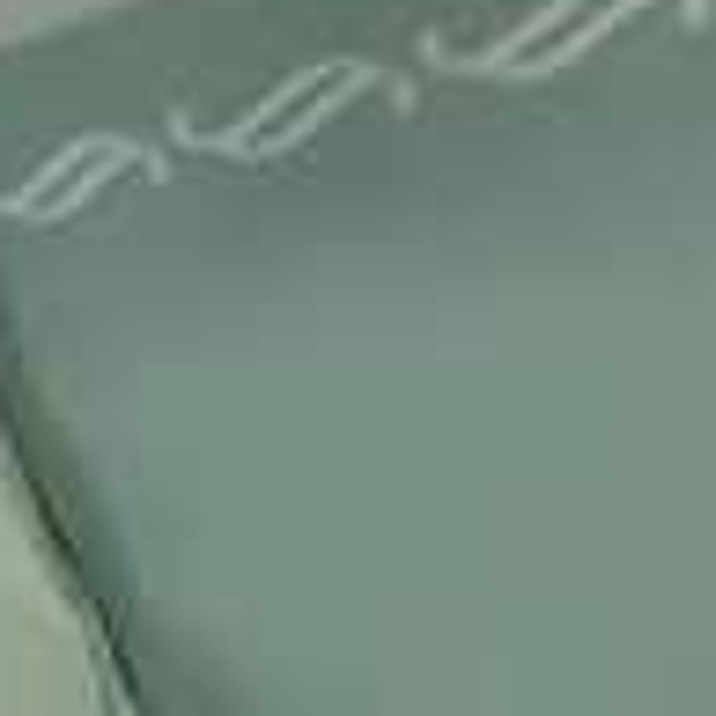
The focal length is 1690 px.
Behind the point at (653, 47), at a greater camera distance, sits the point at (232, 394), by 3.2 centimeters.
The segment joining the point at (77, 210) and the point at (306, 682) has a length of 7.9 centimeters.
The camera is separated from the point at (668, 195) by 21.6 centimeters.
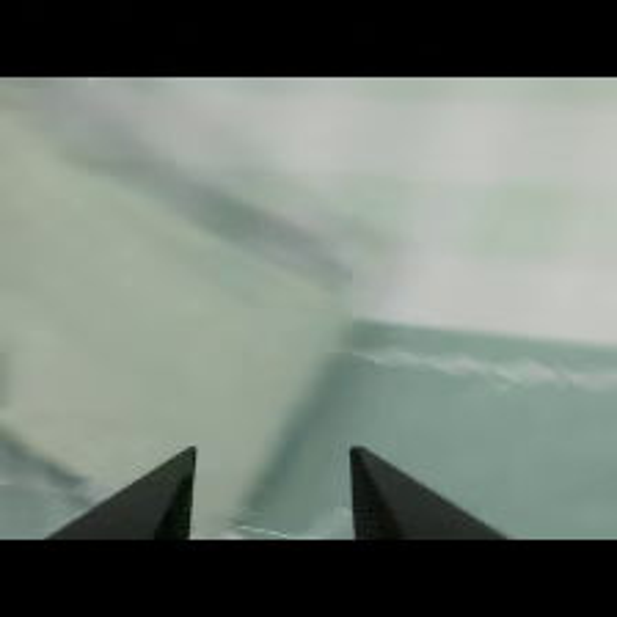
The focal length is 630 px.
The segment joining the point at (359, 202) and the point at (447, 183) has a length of 4.7 centimeters.
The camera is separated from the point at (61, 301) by 41.8 centimeters.
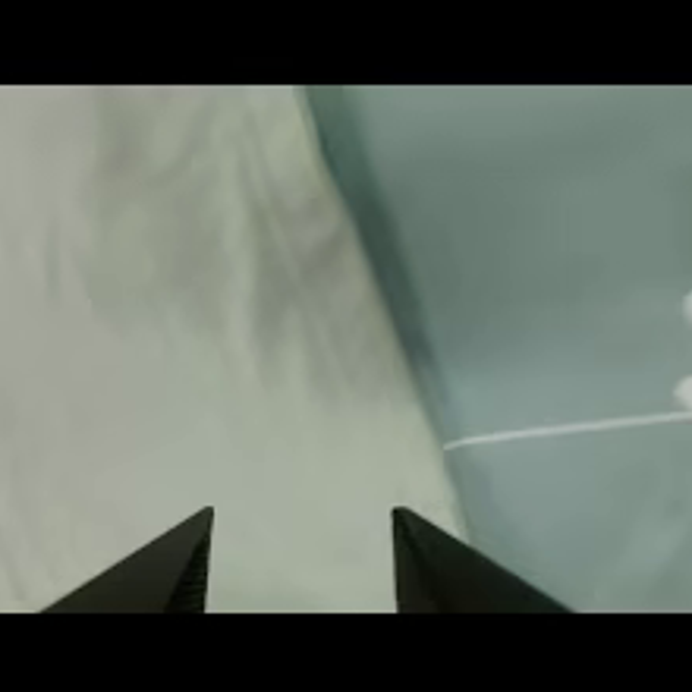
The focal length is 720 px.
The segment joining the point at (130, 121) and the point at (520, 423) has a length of 14.7 centimeters.
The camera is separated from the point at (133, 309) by 24.4 centimeters.
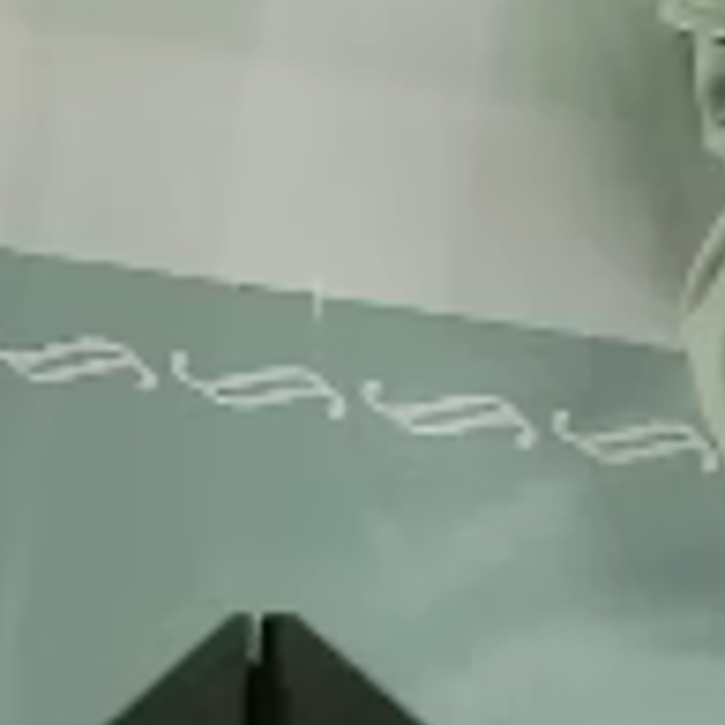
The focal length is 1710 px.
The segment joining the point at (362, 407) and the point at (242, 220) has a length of 4.5 centimeters.
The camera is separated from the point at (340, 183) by 31.7 centimeters.
